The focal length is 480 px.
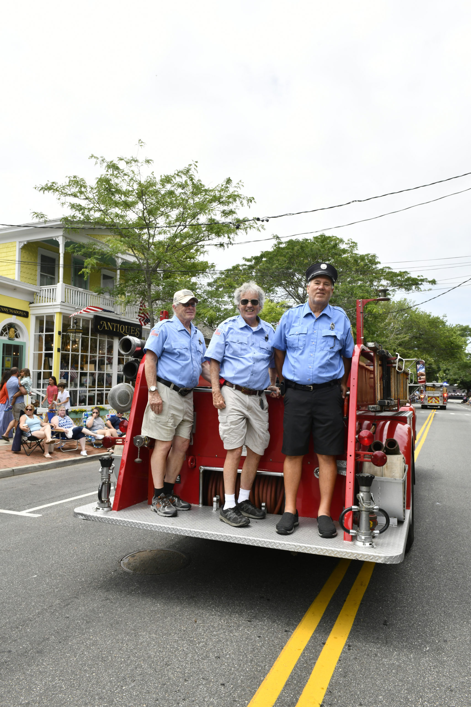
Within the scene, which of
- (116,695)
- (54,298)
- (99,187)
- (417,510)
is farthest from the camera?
(54,298)

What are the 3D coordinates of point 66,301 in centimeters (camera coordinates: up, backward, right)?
(195, -1830, -641)

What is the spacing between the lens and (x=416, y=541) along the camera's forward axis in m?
5.00

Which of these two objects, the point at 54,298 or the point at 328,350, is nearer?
the point at 328,350

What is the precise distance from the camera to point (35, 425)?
1070cm

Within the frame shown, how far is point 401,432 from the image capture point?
14.6 feet

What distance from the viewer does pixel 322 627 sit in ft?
10.2

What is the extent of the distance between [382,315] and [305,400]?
100 ft

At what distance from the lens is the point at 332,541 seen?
125 inches

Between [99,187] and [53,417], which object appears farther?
[99,187]

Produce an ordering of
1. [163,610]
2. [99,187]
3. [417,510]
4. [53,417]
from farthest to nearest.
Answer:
[99,187] > [53,417] > [417,510] > [163,610]

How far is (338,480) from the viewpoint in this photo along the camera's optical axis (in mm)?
3637

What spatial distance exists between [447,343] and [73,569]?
4723 centimetres

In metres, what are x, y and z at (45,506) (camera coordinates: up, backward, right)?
(-2.00, -6.31, -2.48)

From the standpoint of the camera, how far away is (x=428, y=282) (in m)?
30.5

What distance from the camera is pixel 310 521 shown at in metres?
3.64

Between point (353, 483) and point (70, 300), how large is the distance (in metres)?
17.1

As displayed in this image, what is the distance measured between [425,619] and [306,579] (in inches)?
37.8

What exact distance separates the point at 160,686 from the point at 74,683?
45 centimetres

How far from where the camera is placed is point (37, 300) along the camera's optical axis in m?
18.3

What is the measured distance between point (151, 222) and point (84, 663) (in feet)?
47.6

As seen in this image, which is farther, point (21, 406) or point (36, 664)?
point (21, 406)

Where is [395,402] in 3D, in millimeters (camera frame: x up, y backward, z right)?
(-560, -5543, 1843)
